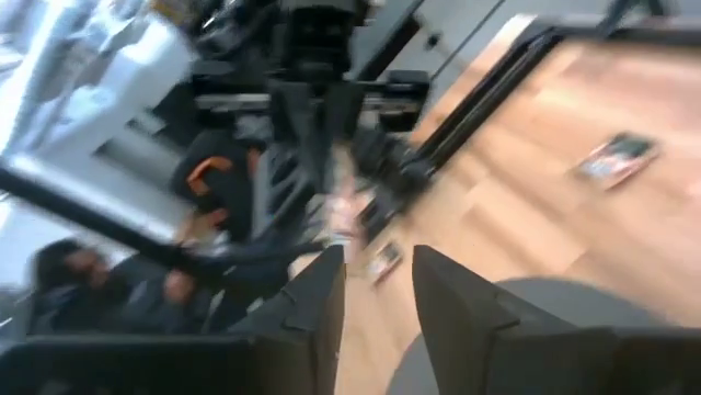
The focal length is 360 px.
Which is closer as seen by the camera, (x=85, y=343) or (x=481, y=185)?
(x=85, y=343)

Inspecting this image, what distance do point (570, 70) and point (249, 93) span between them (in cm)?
52.1

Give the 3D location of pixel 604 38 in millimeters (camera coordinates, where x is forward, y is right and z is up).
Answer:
(513, 375, 235)

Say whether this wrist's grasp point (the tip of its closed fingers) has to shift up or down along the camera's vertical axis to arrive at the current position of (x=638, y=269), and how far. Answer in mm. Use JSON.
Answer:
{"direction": "down", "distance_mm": 49}

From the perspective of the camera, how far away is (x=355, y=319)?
2.027ft

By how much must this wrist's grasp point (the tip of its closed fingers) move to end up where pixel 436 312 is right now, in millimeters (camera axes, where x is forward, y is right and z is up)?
(-23, 11, -9)

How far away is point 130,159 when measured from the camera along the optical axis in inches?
188.35

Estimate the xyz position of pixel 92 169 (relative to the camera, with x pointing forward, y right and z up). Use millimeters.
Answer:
(4647, -3367, 403)

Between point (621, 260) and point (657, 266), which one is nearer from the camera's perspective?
point (657, 266)

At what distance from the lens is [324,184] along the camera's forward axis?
0.723 feet

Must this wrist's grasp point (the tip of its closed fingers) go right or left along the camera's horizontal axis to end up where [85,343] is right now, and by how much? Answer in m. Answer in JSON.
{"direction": "left", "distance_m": 0.036}

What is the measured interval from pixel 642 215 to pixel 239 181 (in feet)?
6.657

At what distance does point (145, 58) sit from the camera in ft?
14.944

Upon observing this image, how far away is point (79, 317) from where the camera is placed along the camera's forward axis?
2.306 feet

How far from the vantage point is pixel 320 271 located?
83mm

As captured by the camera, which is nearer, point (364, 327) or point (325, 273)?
point (325, 273)

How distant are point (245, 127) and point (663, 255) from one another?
40.0 cm

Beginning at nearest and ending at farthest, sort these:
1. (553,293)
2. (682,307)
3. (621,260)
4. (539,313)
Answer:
(539,313) < (682,307) < (621,260) < (553,293)

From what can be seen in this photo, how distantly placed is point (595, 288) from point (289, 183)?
775 millimetres

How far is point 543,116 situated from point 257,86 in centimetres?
46.2

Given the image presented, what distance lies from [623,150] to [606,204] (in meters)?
0.071

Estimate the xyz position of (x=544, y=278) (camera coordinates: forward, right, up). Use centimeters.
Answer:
(40.5, 22.7, -9.0)

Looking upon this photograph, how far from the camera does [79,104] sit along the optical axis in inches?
174.14

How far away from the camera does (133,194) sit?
485.3 centimetres

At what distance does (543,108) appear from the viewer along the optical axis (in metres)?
0.548

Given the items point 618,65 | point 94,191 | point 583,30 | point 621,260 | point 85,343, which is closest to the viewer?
point 85,343

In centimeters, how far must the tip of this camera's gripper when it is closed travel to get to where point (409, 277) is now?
48.7
